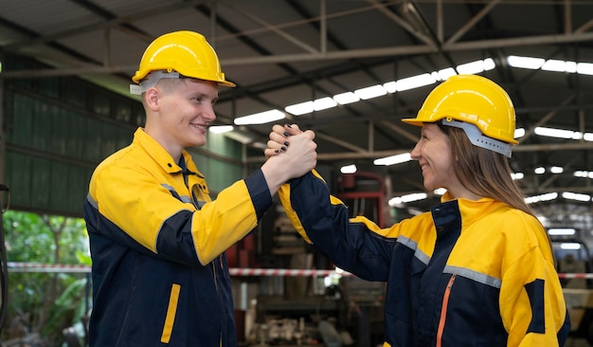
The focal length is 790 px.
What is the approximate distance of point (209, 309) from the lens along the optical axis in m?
2.49

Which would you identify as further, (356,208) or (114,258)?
(356,208)

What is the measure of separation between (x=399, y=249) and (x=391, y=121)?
1797cm

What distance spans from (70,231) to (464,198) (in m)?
18.7

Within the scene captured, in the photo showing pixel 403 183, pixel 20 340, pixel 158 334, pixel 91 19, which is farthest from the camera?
pixel 403 183

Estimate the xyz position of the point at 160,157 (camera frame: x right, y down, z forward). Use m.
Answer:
(-0.45, -0.05, 2.58)

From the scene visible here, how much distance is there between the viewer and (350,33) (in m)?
16.1

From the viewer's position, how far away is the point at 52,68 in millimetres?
13781

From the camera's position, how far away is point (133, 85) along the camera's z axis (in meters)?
2.72

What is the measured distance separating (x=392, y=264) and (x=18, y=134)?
37.0ft

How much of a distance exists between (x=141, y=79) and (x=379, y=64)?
1639 centimetres

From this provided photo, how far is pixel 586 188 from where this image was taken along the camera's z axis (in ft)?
89.6

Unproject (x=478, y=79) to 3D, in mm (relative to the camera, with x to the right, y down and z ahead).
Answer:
(622, -321, 2682)

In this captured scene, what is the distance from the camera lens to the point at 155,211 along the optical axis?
2305 mm

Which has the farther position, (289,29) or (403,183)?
(403,183)

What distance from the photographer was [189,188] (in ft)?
8.85

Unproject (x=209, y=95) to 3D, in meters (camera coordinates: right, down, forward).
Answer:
(-0.29, -0.27, 2.67)

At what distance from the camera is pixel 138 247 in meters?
2.39

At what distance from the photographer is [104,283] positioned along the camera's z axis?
2.48m

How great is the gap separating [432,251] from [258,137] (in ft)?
62.4

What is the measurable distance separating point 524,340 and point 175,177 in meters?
1.21

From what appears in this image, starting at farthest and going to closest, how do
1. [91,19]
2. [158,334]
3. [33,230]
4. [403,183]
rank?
[403,183], [33,230], [91,19], [158,334]

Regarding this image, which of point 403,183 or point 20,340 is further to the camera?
point 403,183
